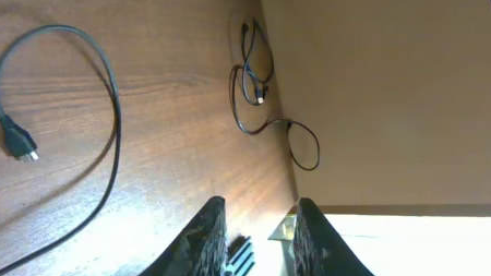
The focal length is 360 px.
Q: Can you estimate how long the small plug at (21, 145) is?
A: ~1.9 inches
